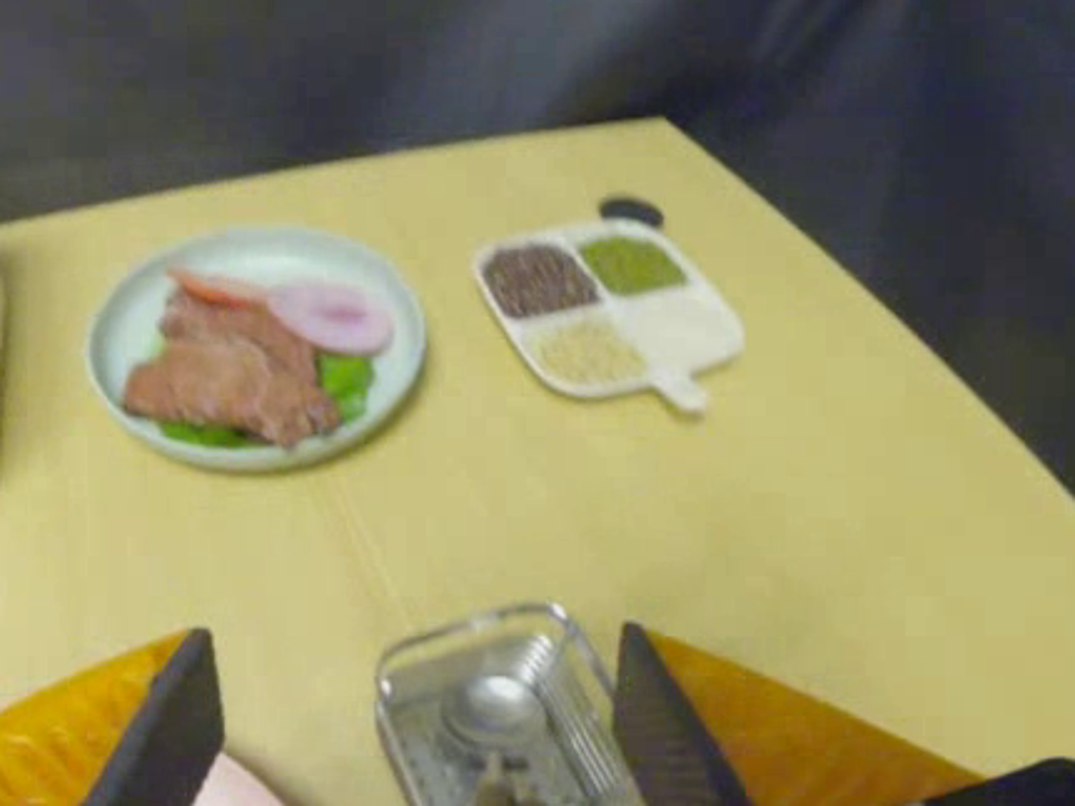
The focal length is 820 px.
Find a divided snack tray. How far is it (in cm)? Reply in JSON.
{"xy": [609, 343], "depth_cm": 50.2}
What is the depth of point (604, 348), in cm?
49.8
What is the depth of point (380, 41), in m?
0.667
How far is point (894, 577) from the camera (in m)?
0.384
